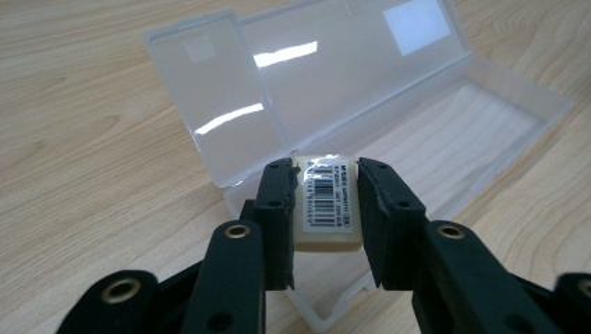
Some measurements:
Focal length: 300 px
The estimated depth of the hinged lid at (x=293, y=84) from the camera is 15.6 cm.
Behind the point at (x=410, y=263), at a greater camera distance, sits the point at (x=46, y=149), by 10.0 cm.
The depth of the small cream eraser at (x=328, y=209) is 9.5 cm.
